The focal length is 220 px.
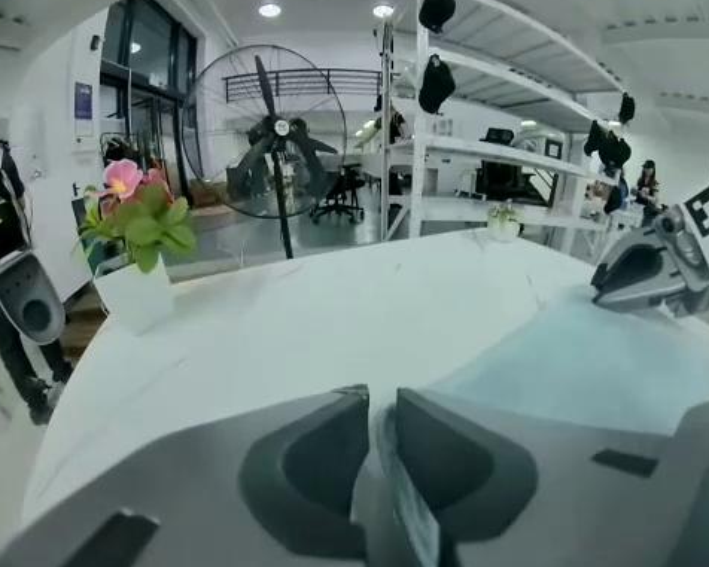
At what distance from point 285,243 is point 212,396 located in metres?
1.14

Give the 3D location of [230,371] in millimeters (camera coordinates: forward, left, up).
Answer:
(149, 91, -63)

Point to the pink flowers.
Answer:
(134, 219)

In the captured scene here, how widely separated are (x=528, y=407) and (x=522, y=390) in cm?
1.3

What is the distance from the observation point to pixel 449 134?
463.8 centimetres

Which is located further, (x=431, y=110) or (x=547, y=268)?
(x=431, y=110)

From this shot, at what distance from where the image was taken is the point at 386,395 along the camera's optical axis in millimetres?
129

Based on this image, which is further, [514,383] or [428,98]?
[428,98]

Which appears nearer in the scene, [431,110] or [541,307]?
[541,307]

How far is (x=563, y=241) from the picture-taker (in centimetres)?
180.2

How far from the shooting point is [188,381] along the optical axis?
0.455ft

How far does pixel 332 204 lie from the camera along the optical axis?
8.454 feet

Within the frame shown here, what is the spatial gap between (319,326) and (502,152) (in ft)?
4.38

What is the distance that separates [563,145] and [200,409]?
219.3cm

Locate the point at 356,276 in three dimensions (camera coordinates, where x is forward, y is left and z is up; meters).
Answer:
(0.275, -0.003, 0.009)

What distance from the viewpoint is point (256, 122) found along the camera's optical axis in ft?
2.72

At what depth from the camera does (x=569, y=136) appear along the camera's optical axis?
4.606 feet

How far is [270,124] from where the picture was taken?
817mm
